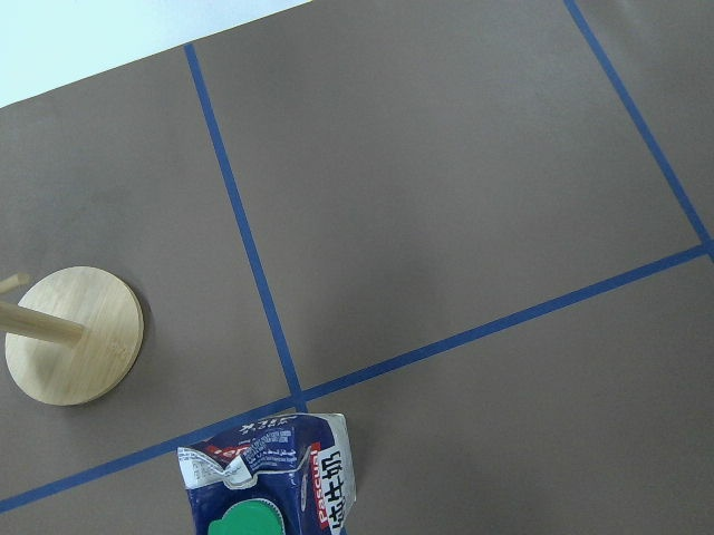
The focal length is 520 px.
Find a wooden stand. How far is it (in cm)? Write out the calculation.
Location: (75, 328)
Endpoints: (9, 368), (139, 303)
Apparent span = √((139 − 9)² + (368 − 303)²) = 145 px
Physical span ≈ 13.0 cm
Depth = focal length × physical span ÷ apparent span = 520 × 13.0 ÷ 145 = 46.6 cm
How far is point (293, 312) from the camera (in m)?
0.48
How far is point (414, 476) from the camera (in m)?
0.44
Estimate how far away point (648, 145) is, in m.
0.50
